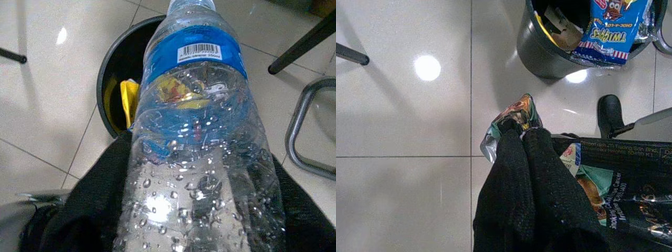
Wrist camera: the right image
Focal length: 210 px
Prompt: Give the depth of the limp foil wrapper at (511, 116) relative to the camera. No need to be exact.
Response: It's roughly 11 centimeters from the lens.

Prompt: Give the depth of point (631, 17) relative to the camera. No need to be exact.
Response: It's roughly 35 centimeters from the lens.

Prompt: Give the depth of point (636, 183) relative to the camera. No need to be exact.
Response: It's roughly 11 centimeters from the lens.

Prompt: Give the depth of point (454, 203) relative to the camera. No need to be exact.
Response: It's roughly 63 centimeters from the lens.

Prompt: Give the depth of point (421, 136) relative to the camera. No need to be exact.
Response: It's roughly 61 centimeters from the lens.

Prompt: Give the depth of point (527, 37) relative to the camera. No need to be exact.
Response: It's roughly 45 centimeters from the lens.

